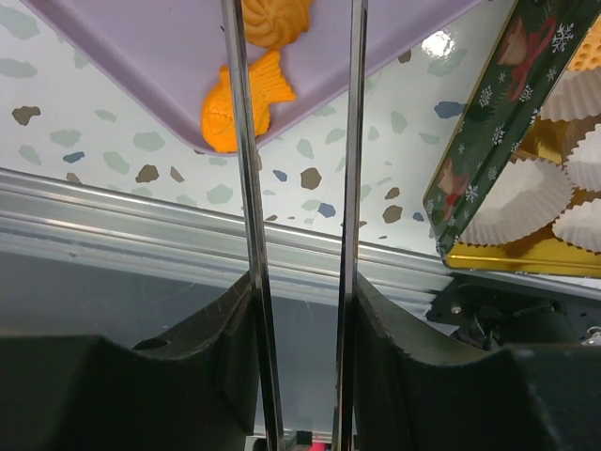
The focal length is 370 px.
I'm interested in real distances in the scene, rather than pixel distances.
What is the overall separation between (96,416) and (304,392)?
0.54 metres

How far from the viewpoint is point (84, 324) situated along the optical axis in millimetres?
386

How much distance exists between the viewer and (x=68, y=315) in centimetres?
37.3

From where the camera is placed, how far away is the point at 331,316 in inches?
14.83

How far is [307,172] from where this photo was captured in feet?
0.82

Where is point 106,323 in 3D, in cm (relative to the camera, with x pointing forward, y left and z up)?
(38.4, 21.1, -9.7)

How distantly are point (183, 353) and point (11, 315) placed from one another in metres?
0.42

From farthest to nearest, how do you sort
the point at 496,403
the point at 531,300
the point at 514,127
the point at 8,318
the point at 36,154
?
1. the point at 8,318
2. the point at 531,300
3. the point at 36,154
4. the point at 514,127
5. the point at 496,403

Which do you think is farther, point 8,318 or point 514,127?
point 8,318

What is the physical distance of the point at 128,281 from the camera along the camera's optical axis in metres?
0.33

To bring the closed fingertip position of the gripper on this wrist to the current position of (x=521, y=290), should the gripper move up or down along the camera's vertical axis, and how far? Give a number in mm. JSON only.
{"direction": "down", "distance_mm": 38}

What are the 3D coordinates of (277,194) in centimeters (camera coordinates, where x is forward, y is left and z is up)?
(26.2, 2.2, 2.6)

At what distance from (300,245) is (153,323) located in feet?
0.64

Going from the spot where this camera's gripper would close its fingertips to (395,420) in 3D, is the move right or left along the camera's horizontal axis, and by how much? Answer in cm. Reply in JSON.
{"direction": "right", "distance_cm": 1.7}

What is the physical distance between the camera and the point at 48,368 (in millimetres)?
32

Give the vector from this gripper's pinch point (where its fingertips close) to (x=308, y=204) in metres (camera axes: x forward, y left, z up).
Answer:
(0.120, -0.002, 0.037)

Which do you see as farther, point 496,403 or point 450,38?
point 450,38

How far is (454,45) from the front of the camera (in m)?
0.19

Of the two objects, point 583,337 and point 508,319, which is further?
point 583,337

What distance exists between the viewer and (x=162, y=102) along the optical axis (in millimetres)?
205

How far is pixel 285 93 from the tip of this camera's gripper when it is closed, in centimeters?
10.3

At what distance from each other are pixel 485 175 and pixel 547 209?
76 millimetres

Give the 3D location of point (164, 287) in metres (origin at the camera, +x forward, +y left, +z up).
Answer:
(0.339, 0.132, -0.052)

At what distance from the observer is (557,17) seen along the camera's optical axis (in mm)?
146

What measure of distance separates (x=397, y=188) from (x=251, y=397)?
0.19 m

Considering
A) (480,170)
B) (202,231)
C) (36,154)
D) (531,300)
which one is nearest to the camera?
(480,170)

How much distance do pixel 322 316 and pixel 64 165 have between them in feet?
0.84
